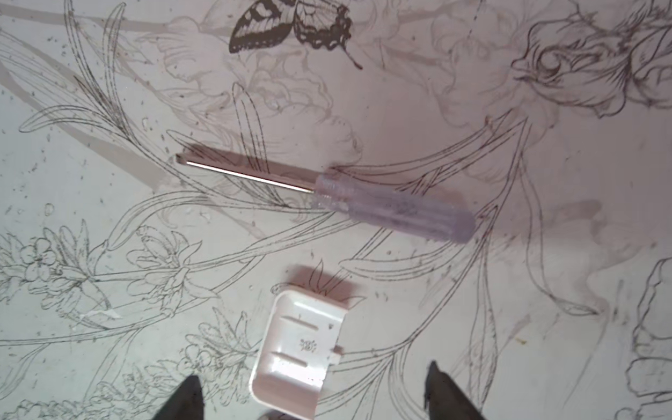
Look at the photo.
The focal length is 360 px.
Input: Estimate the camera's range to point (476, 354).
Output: 0.186 m
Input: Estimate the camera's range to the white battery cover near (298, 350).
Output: 0.185 m
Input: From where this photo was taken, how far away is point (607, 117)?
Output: 0.174 m
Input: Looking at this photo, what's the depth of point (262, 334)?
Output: 0.189 m
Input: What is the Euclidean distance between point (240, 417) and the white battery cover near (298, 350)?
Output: 0.048 m
